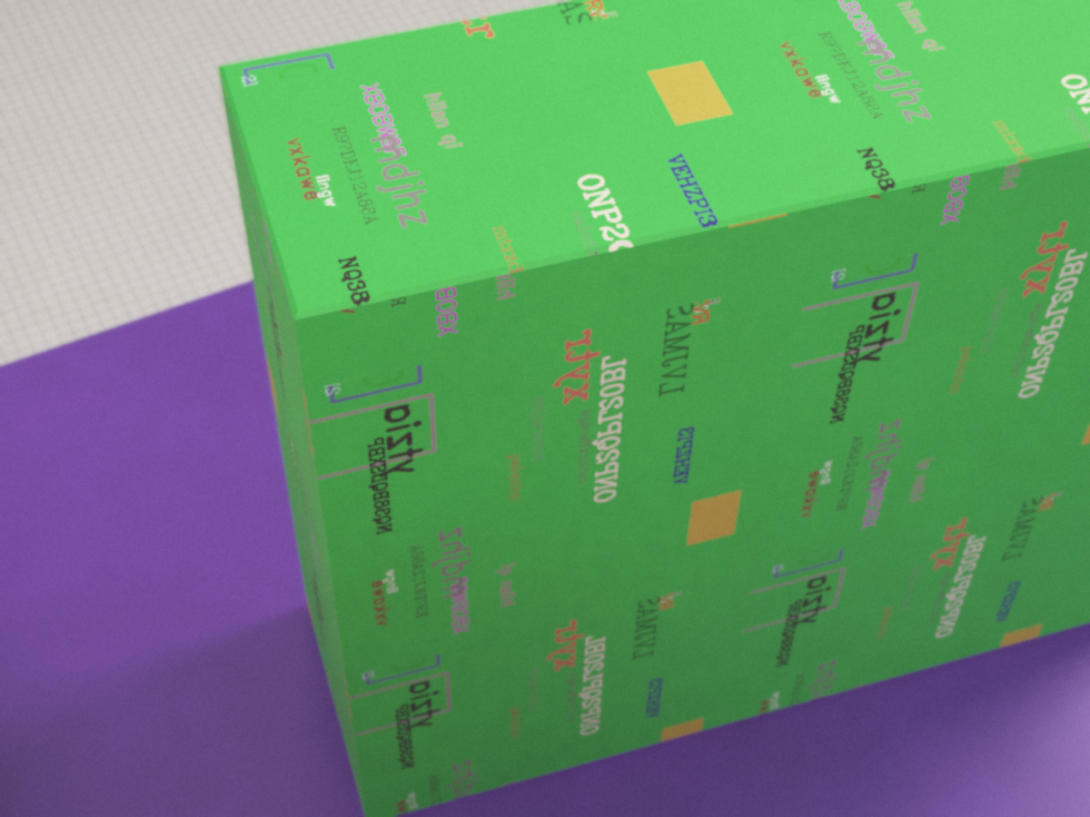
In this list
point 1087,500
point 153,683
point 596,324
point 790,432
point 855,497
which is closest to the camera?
point 596,324

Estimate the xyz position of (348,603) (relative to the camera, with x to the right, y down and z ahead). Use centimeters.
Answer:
(-3.6, 3.6, 31.9)

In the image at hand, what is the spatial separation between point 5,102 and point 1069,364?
1.324 meters

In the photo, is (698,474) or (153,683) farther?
(153,683)

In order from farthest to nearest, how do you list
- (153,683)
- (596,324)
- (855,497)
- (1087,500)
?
(153,683), (1087,500), (855,497), (596,324)

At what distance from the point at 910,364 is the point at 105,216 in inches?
46.68

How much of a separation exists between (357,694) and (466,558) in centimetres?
4.4

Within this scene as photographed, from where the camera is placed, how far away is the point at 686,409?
306mm

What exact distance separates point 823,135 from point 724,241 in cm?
2.7

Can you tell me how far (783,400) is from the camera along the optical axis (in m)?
0.313

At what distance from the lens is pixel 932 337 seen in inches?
12.28

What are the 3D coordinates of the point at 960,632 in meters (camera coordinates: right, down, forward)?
(0.096, 0.052, 0.404)

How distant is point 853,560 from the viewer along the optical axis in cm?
36.4

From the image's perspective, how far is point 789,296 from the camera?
29.1 cm

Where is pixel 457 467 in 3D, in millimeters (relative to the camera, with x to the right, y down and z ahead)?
(-15, 10, 298)

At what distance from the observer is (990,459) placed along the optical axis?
0.350 metres

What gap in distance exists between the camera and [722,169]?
0.918 ft

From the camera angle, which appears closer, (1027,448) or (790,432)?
(790,432)

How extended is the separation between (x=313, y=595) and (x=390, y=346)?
0.128m

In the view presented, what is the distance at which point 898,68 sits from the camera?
296 millimetres

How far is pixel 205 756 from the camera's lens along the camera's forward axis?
0.396 meters

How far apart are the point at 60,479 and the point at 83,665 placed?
0.187ft
